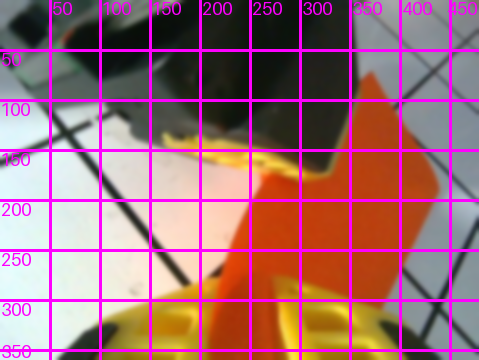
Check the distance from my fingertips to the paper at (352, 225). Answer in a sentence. The gap between the jaw tips and the paper at (352, 225) is about 92 millimetres.
